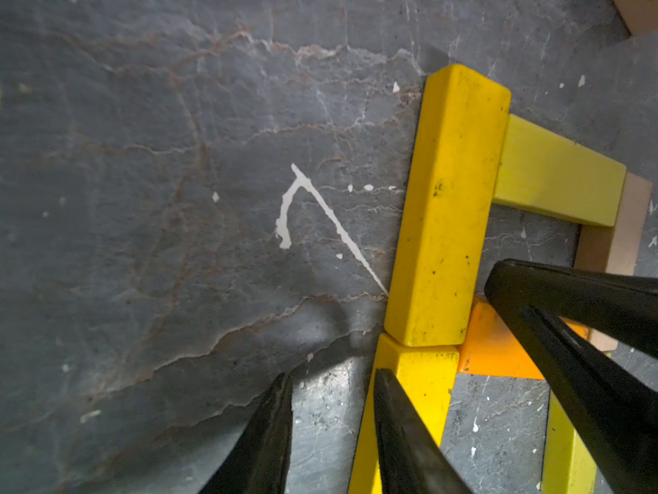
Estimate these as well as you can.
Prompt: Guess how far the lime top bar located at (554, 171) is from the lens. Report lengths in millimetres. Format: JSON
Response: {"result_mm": 112}

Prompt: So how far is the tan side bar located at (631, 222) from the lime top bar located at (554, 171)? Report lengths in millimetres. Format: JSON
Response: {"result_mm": 73}

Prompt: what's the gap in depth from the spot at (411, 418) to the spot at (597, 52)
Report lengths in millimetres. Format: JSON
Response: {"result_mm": 66}

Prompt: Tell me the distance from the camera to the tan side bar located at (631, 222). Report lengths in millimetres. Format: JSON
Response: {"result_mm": 141}

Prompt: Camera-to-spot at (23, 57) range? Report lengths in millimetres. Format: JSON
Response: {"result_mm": 60}

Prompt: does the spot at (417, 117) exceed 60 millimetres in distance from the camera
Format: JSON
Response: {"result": true}

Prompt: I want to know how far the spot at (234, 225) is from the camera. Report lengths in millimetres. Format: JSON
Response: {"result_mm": 82}

